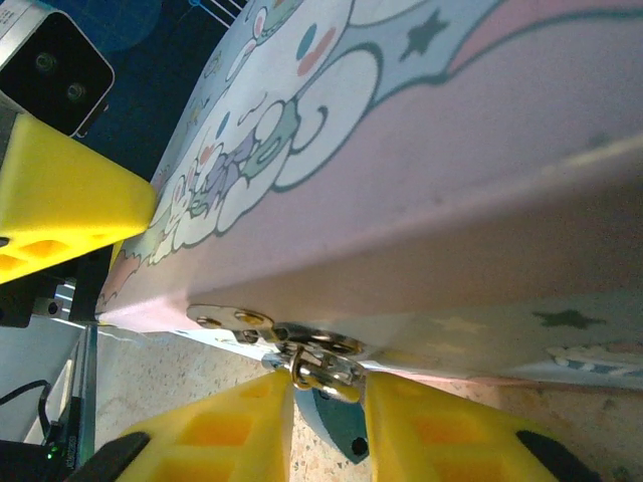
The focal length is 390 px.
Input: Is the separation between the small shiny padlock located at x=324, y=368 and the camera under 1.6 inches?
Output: nope
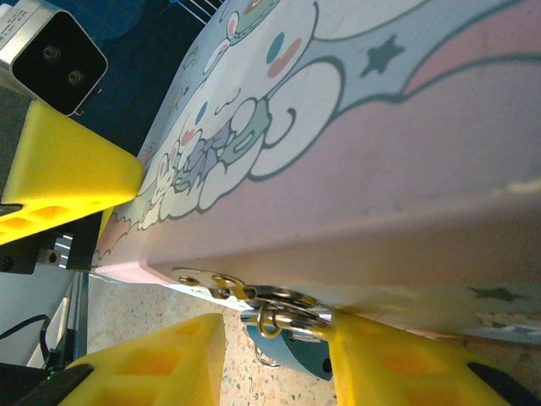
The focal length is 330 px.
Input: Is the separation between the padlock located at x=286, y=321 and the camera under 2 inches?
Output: nope
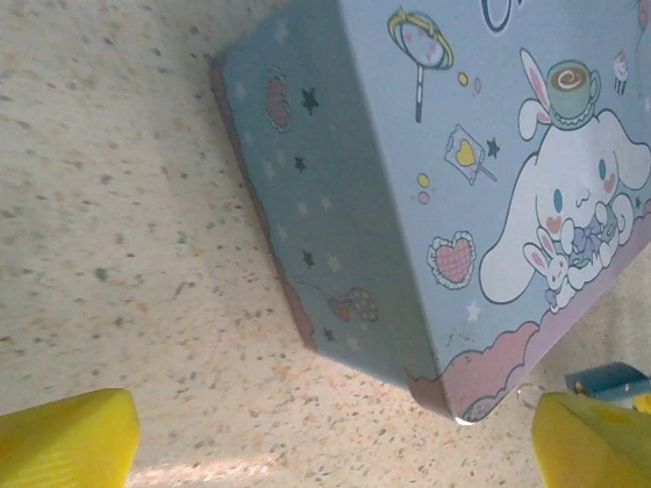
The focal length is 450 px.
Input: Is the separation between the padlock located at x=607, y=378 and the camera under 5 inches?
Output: nope
